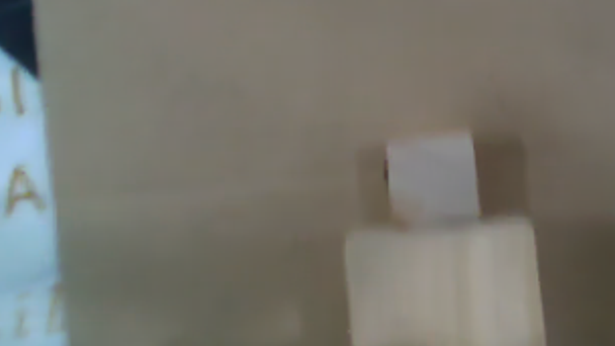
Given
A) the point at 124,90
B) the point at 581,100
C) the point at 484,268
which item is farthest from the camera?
the point at 124,90

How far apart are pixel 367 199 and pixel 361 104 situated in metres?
0.04

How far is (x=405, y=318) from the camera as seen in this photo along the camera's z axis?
1.012ft

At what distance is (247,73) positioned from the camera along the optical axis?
344mm

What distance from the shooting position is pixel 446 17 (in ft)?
1.10

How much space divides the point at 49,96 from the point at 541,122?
18.1cm

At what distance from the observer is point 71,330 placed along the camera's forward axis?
357 millimetres

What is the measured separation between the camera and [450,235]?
11.77 inches

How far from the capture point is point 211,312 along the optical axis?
34.9cm

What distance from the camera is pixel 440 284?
0.30 m

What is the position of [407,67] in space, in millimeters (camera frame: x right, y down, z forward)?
(37, -39, 337)

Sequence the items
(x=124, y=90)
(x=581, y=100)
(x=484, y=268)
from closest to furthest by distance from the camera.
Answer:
(x=484, y=268) → (x=581, y=100) → (x=124, y=90)

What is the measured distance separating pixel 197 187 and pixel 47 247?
0.06 m

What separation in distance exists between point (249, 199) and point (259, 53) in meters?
0.05

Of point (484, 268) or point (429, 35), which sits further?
point (429, 35)

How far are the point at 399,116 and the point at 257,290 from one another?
8.3cm

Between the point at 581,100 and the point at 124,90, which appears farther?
the point at 124,90

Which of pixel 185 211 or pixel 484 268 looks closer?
pixel 484 268

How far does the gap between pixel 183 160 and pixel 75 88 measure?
47mm

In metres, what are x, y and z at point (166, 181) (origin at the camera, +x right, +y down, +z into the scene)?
(-0.051, 0.003, 0.349)

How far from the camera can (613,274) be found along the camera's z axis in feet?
1.08

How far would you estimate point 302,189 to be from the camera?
0.34 meters

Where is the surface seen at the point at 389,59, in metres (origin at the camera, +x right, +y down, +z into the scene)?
(0.030, -0.042, 0.337)
